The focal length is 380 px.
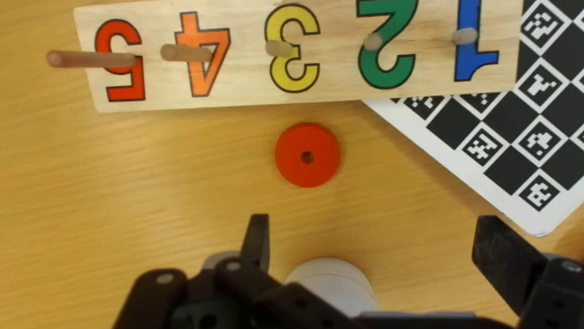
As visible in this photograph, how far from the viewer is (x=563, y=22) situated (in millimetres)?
182

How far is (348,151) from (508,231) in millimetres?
102

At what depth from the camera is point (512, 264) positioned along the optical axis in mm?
128

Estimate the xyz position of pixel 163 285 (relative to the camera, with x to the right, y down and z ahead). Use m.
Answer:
(-0.034, 0.033, 0.103)

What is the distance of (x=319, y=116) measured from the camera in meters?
0.216

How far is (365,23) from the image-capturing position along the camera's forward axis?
0.591 feet

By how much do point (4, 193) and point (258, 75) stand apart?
18.0 centimetres

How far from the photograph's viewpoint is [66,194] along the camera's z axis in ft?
0.784

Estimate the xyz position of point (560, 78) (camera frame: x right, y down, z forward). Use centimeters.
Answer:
(13.3, -4.3, 18.7)

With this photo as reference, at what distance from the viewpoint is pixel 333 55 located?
18.6 cm

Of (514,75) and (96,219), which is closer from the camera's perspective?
(514,75)

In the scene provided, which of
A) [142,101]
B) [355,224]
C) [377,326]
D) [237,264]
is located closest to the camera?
[377,326]

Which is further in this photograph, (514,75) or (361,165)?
(361,165)

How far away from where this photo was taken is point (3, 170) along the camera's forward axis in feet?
0.779

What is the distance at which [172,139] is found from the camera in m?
0.225

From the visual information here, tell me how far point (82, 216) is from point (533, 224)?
0.265 meters

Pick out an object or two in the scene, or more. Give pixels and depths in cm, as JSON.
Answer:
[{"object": "red token", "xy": [306, 144], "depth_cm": 21.1}, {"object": "numbered peg board", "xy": [331, 48], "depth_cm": 18.5}]

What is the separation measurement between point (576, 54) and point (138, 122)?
231 millimetres
